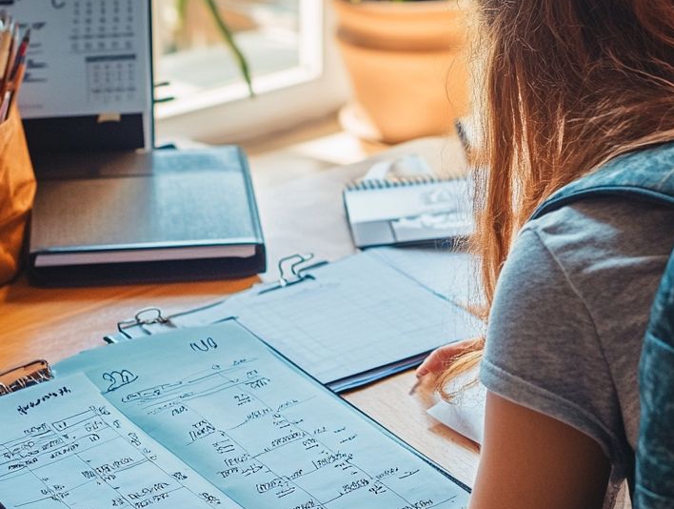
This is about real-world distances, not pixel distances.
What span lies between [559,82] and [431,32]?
3.30 ft

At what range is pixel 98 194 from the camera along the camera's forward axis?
1332mm

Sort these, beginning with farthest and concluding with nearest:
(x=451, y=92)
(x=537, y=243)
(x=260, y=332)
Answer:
(x=451, y=92) > (x=260, y=332) > (x=537, y=243)

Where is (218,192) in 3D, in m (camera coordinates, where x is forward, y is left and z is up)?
(1.34, 0.12, 0.06)

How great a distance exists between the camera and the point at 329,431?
1.01 metres

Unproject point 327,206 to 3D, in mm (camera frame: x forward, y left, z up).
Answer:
(1412, 10, 49)

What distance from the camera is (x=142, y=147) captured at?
56.2 inches

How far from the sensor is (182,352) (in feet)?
3.64

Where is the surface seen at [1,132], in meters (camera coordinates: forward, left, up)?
(1.19, 0.29, 0.11)

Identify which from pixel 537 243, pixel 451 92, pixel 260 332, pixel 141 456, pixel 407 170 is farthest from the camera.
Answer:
pixel 451 92

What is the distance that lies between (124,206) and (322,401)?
14.3 inches

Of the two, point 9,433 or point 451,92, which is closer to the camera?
point 9,433

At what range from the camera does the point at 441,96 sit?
190cm

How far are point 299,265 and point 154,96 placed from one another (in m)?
0.28

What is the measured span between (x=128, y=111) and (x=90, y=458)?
51 centimetres

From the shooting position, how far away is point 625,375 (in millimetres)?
793

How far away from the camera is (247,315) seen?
3.86 feet

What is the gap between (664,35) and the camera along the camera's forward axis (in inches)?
34.2

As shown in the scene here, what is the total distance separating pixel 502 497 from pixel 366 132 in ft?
3.93

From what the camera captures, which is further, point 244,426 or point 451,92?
point 451,92

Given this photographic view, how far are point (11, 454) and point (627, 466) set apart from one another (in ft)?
1.42

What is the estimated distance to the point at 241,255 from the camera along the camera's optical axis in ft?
4.14

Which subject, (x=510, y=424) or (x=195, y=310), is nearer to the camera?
(x=510, y=424)
